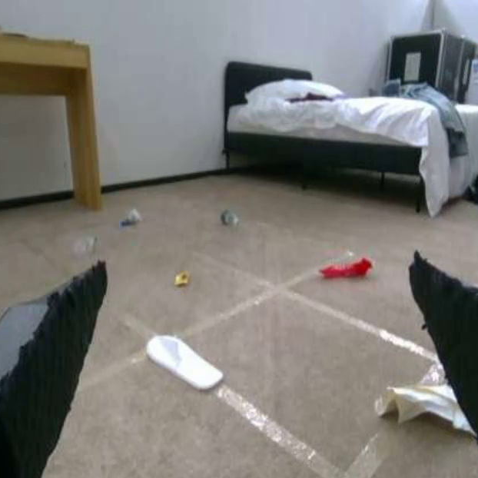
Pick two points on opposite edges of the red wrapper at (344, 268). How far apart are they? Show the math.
Actual size ≈ 23.2 cm
Edges: (319, 270), (372, 267)
Size in pixels = sqrt((372 - 319)^2 + (270 - 267)^2) = 53 px
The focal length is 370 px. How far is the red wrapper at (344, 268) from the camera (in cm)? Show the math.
Depth = focal length * actual size / size in pixels = 370 * 23.2 / 53 = 162.0 cm
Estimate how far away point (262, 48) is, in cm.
403.1
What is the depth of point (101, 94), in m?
2.90
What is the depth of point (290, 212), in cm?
254.6
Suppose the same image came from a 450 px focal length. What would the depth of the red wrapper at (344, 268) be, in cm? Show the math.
Depth = focal length * actual size / size in pixels = 450 * 23.2 / 53 = 197.0 cm
